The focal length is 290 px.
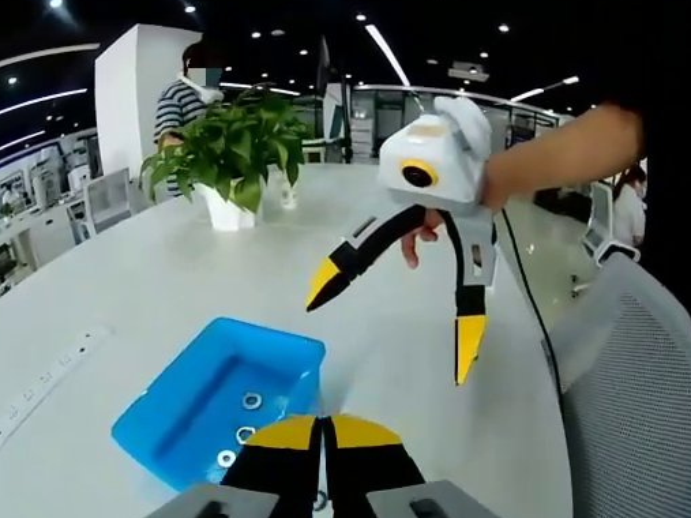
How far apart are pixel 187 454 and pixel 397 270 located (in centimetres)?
40.4

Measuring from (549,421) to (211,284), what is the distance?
1.640ft

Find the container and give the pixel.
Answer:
(172, 421)

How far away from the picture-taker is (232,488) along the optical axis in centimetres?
4.8

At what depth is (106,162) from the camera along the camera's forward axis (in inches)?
96.16

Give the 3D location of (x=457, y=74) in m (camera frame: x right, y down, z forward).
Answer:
(2.335, -3.802, 4.702)

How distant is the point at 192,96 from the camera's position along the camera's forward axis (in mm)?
1114

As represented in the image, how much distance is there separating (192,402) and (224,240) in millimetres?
438

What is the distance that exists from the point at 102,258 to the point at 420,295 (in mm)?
729

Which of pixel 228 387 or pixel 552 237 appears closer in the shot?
pixel 228 387

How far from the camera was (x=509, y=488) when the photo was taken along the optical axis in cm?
15.0

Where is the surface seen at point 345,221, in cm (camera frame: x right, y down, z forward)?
(0.1, -9.2, 70.5)

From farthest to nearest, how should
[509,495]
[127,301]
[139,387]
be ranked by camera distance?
1. [127,301]
2. [139,387]
3. [509,495]

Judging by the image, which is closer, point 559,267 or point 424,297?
point 424,297

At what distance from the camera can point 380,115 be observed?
18.426 feet

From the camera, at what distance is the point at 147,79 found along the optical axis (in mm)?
2059

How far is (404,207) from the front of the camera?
0.24 metres

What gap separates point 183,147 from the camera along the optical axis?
49.8 cm
